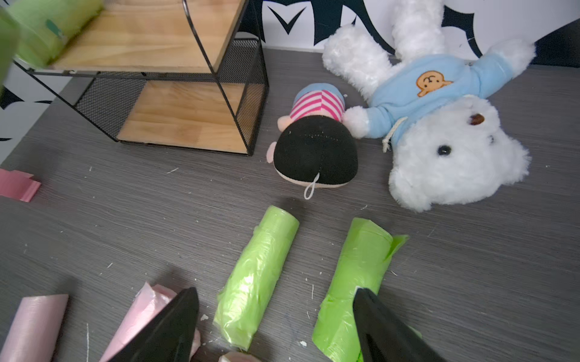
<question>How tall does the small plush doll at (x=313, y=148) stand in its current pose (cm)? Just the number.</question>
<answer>9.7</answer>
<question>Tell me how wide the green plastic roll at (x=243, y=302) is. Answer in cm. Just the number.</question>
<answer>5.5</answer>
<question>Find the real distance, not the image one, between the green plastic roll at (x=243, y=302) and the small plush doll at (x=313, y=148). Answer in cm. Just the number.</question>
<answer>18.9</answer>
